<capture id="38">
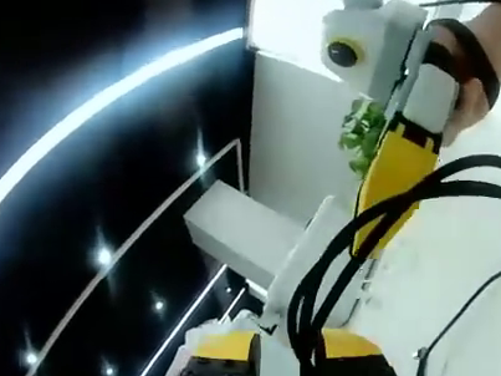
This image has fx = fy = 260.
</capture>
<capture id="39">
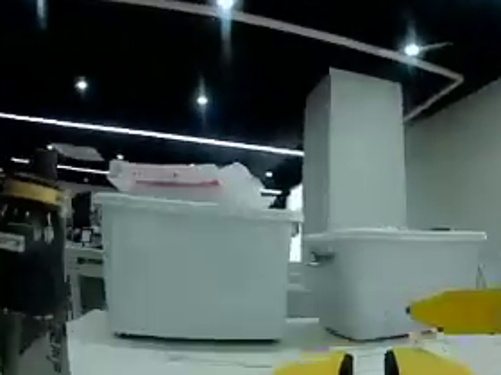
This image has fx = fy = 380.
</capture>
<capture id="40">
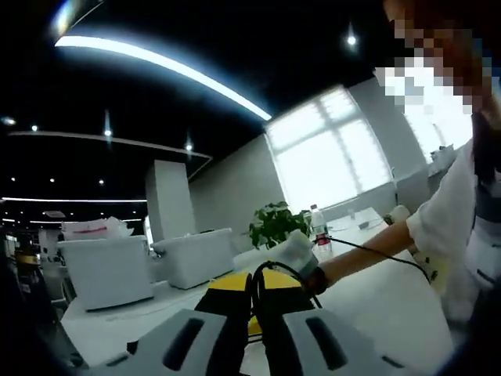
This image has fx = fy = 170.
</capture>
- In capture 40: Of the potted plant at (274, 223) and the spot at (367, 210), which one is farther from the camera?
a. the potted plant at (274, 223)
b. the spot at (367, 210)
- b
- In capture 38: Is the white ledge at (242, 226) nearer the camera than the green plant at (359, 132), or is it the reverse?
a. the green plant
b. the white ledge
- a
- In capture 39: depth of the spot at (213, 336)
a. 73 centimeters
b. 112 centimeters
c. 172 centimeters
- a
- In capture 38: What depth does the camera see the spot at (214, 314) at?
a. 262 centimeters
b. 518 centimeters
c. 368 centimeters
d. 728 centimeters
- b
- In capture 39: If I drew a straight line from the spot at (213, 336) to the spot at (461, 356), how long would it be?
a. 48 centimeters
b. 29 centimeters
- a
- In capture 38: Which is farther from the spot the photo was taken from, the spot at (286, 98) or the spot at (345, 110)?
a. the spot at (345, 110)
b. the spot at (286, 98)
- b
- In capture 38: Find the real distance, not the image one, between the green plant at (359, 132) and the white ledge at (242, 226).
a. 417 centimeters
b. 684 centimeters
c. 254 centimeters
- c
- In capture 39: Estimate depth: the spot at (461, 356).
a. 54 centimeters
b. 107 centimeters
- a
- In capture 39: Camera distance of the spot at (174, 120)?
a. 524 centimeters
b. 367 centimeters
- a
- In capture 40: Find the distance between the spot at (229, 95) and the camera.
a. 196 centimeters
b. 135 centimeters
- a
